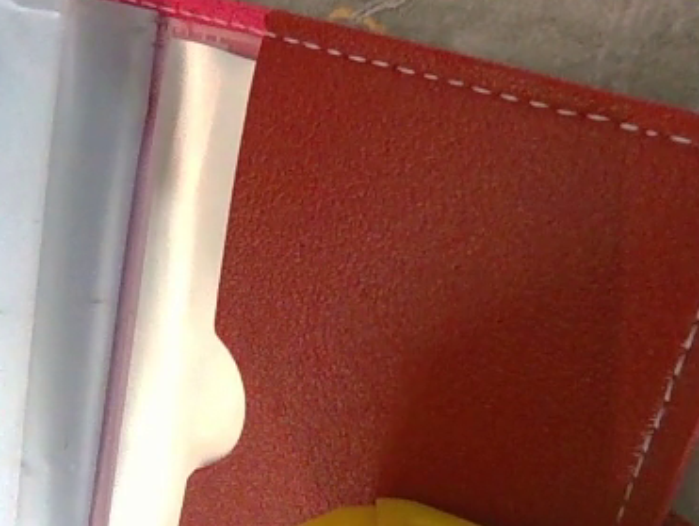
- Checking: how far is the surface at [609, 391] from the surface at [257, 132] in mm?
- Around 49 mm
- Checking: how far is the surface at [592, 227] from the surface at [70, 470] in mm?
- Around 77 mm
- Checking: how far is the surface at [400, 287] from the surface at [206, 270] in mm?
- Around 27 mm
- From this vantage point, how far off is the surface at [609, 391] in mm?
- Around 74 mm
